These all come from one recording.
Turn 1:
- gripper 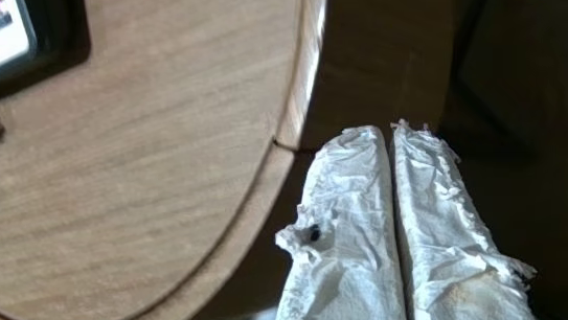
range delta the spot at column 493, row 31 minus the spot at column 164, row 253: 48.8 cm
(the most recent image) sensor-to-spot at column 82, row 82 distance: 38.7 cm
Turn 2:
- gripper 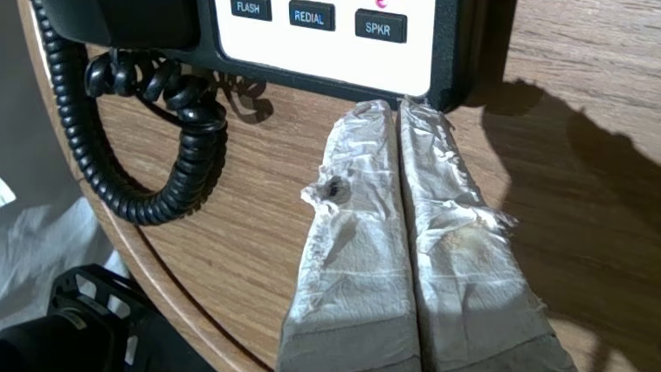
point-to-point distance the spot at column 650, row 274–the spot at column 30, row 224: 67.8 cm
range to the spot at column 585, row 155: 16.2 cm
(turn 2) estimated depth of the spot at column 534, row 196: 17.5 cm
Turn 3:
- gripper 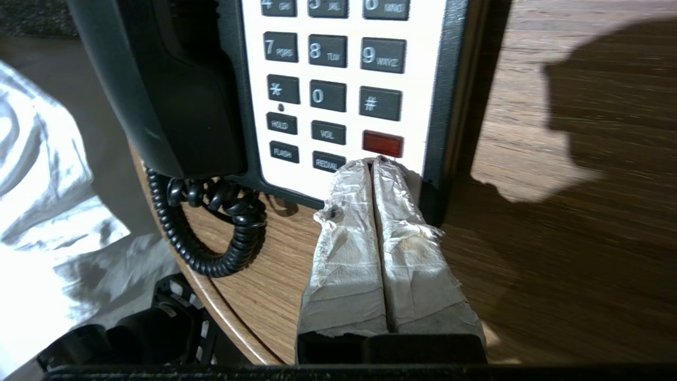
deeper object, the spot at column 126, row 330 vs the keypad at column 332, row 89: the spot at column 126, row 330
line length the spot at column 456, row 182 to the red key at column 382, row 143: 4.6 cm
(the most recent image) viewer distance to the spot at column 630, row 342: 12.9 cm
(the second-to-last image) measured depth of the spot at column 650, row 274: 16.4 cm
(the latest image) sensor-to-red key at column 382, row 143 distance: 11.9 cm
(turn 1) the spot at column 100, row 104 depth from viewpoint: 37.8 cm
